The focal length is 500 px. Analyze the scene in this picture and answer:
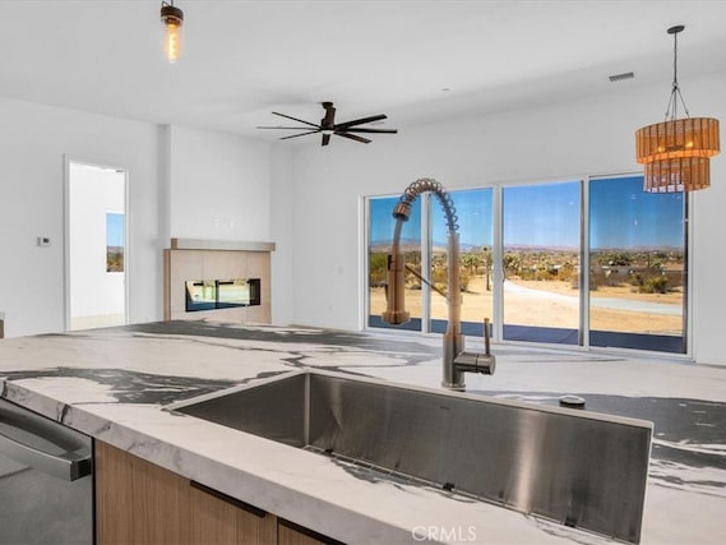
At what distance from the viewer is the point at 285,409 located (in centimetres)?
125

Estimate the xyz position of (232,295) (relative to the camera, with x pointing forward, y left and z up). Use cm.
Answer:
(734, 192, -34)

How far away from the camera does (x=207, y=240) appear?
22.4 feet

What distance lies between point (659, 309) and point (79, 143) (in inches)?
275

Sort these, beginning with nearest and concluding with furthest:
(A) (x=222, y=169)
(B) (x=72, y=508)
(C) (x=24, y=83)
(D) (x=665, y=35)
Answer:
1. (B) (x=72, y=508)
2. (D) (x=665, y=35)
3. (C) (x=24, y=83)
4. (A) (x=222, y=169)

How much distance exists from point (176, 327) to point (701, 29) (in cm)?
450

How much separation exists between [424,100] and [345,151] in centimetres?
207

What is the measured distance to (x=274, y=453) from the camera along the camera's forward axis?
0.75 metres

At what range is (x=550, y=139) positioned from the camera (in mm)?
5966

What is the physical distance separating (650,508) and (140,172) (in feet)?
22.8

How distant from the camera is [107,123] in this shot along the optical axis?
6.19 meters

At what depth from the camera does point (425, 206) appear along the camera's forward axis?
7022 mm

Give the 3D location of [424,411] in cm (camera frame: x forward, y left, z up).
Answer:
(115, -14, -32)

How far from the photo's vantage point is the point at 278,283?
8.01 meters

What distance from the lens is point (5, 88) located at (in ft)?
16.6

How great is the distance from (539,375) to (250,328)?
1220mm

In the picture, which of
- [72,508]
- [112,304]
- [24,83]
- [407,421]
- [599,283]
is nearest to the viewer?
[72,508]

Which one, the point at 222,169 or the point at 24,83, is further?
the point at 222,169

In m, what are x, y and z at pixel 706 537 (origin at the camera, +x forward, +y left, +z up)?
(0.54, -0.36, -0.28)

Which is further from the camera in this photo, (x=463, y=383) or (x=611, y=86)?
(x=611, y=86)

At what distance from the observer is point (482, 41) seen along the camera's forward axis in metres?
4.19

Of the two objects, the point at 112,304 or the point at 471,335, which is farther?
the point at 112,304

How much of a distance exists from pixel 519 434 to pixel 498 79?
15.7 feet
